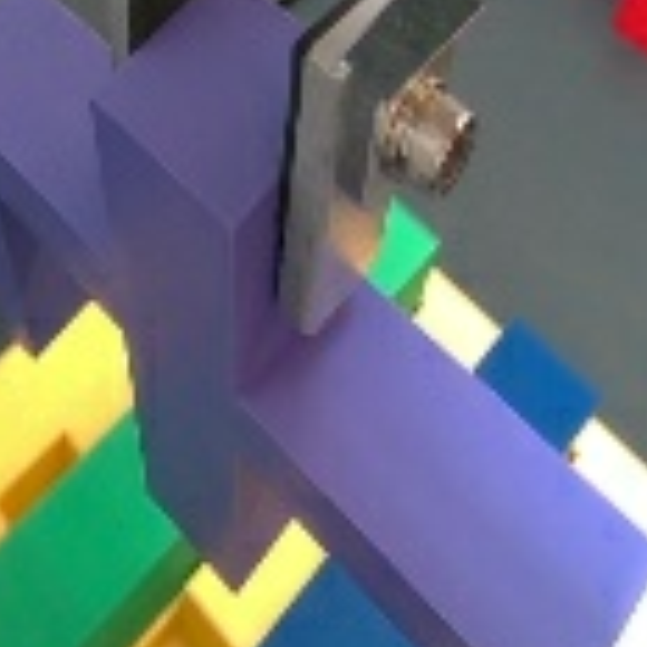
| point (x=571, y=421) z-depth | 31.3 cm |
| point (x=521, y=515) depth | 15.1 cm |
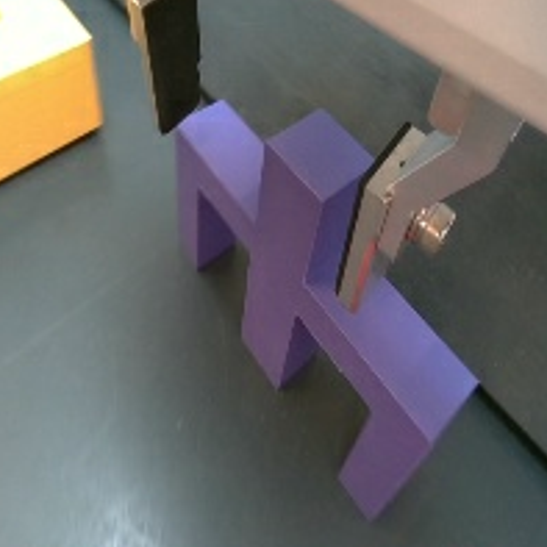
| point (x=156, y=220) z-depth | 27.1 cm |
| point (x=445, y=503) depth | 21.2 cm |
